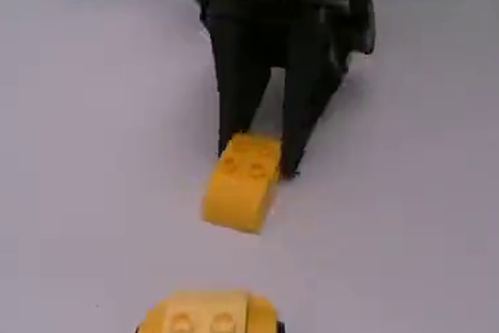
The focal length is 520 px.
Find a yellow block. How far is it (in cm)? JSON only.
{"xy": [240, 195], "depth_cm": 27.1}
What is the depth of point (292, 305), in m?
0.24
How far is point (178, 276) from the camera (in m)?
0.26
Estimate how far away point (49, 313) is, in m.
0.25
